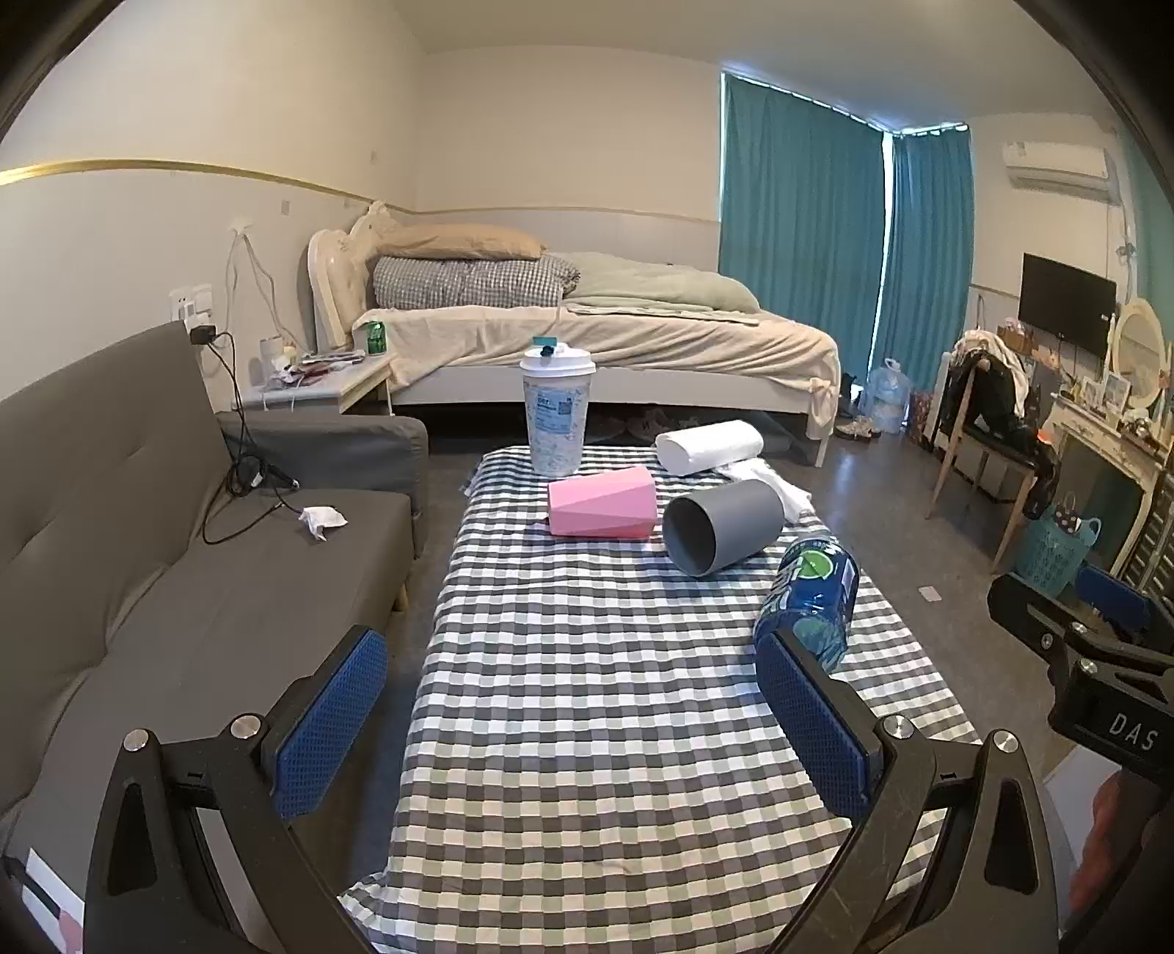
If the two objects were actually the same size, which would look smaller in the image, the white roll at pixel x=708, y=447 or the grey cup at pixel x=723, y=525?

the white roll

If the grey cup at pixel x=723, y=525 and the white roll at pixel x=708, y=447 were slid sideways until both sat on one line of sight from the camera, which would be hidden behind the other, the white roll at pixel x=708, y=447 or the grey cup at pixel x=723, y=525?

the white roll

